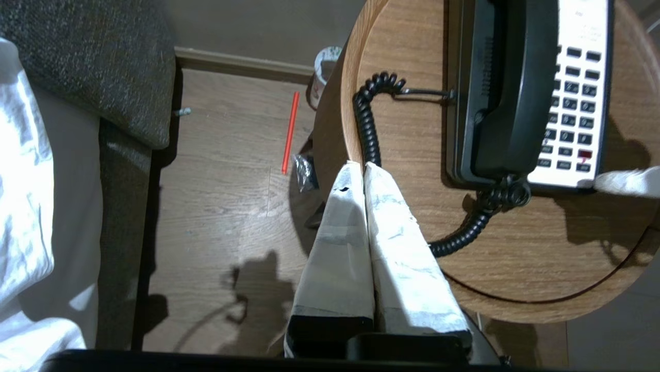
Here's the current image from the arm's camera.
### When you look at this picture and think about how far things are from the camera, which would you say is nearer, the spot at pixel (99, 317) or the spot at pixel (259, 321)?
the spot at pixel (99, 317)

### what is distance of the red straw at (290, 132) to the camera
about 917 mm

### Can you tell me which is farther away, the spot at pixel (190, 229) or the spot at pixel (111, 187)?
the spot at pixel (190, 229)

